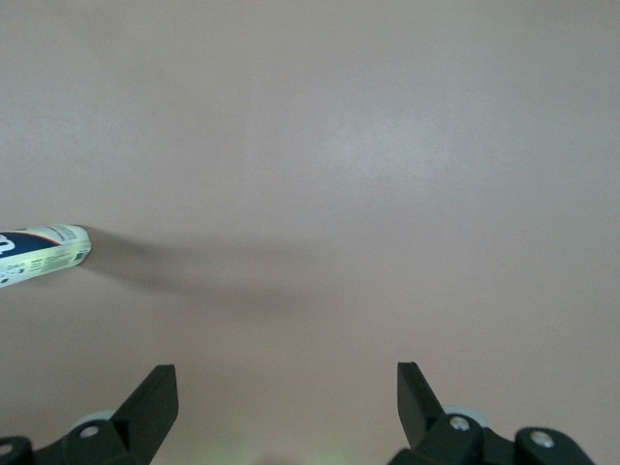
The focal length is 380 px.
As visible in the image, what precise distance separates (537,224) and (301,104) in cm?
43.5

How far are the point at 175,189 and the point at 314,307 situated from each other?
1.015 feet

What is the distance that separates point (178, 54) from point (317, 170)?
292 millimetres

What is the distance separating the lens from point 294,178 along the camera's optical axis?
0.622 m

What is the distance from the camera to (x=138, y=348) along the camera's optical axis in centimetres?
66.7

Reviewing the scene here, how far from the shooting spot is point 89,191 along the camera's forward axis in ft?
2.087

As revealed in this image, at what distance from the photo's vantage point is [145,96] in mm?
614

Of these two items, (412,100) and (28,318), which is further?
(28,318)

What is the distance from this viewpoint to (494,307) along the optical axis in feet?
2.085

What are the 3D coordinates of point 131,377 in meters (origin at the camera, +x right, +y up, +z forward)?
(-0.328, -0.260, 0.675)

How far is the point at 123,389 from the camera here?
67.8 cm

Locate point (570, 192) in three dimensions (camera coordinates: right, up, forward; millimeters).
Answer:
(421, 68, 607)

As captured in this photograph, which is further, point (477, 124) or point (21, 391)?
point (21, 391)

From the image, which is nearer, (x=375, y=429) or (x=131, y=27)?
(x=131, y=27)

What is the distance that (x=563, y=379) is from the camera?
646 mm

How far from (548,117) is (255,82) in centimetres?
47.4

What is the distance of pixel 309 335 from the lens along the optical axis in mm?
653
